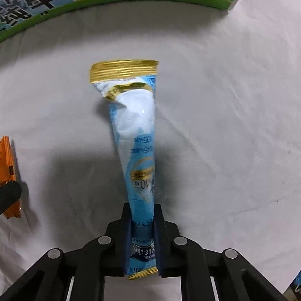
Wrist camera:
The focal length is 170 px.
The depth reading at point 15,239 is 141 mm.
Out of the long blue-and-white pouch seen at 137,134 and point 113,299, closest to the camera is the long blue-and-white pouch seen at 137,134.
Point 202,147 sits 117 mm from the camera.
